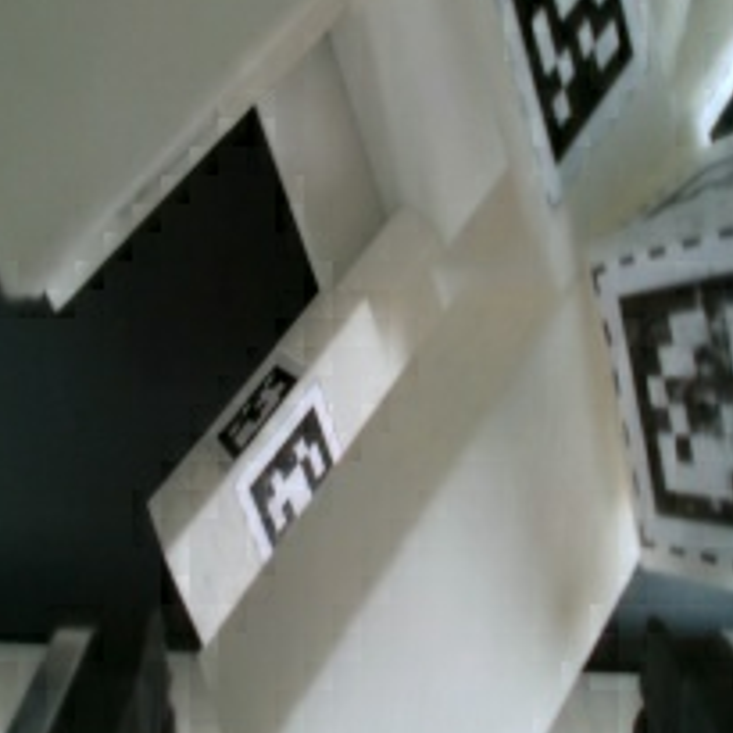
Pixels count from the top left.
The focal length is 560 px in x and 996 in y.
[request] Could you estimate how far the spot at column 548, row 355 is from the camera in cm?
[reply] ~9.0 cm.
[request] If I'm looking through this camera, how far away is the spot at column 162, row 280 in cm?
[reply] ~19.3 cm.
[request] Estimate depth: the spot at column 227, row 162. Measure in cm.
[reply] ~18.5 cm.
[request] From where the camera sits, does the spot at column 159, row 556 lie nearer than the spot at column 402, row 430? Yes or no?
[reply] No.
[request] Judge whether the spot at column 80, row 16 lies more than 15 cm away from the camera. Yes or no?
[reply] No.
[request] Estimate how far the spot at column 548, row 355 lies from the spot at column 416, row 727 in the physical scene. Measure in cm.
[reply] ~3.8 cm.
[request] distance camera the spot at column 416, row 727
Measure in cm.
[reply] ~8.2 cm.
